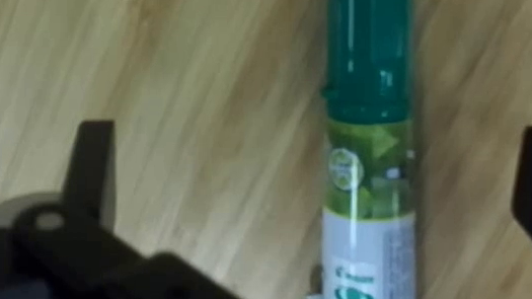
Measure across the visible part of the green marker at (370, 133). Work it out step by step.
Real size: about 1.8 cm
Opposite edges: (328, 133), (416, 134)
Size in the image = sqrt((416 - 328)^2 + (134 - 133)^2) = 88 px
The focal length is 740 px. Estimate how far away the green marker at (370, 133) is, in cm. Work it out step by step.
Distance from the camera = focal length * real size / size in the image = 740 * 1.8 / 88 = 15.1 cm
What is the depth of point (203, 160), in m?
0.185
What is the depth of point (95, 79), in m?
0.186
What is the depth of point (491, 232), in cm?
17.5
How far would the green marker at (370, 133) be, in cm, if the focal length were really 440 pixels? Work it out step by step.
Distance from the camera = focal length * real size / size in the image = 440 * 1.8 / 88 = 9.0 cm
